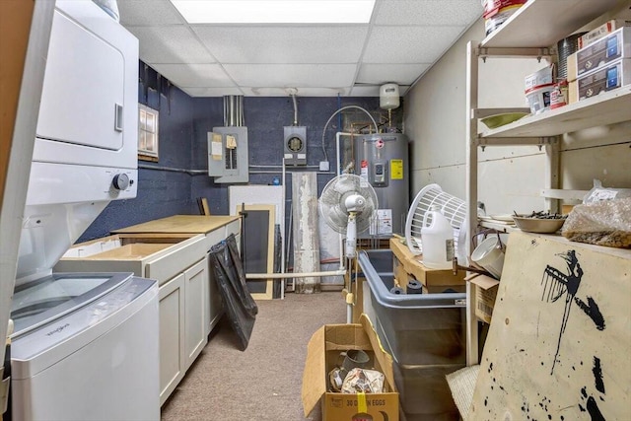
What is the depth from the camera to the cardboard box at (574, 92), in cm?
82.9
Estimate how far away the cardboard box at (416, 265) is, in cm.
154.1
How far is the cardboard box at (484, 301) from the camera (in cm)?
118.8
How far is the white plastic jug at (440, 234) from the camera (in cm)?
155.9
